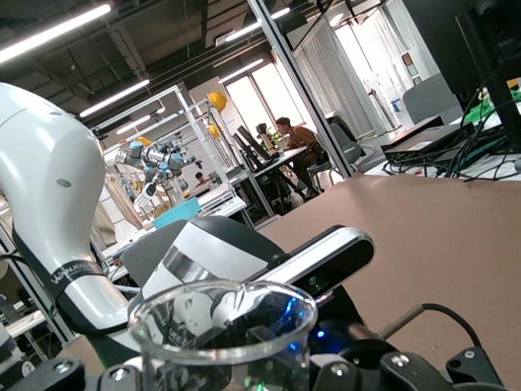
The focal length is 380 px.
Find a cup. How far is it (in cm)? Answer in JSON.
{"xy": [199, 362], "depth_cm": 9.7}
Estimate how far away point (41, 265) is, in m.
0.366
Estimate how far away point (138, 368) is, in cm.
11.6
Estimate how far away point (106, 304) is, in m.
0.348
